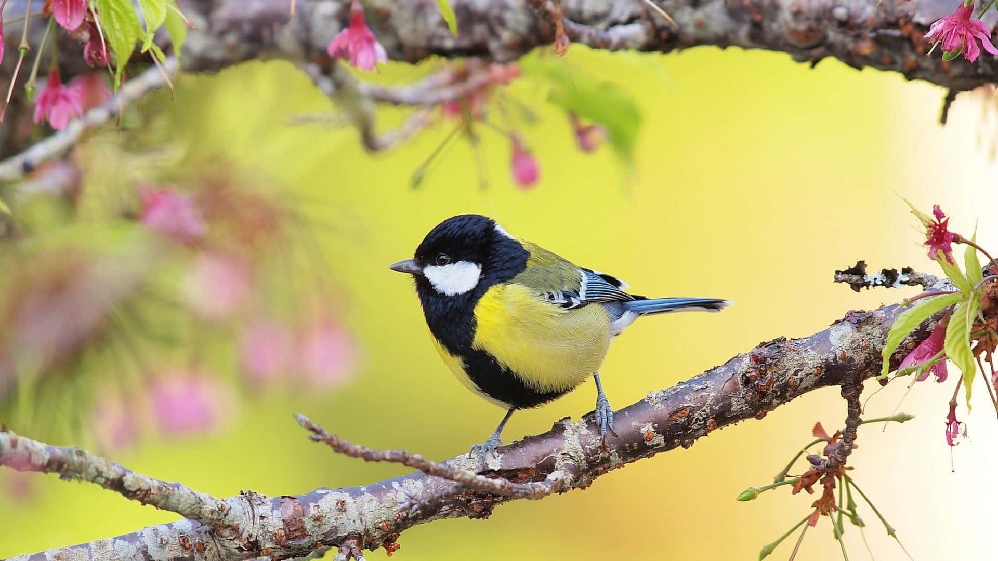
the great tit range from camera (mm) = 563
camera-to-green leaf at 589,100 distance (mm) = 574
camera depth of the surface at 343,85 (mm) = 568
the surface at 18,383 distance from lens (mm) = 590
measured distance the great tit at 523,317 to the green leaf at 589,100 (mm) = 94
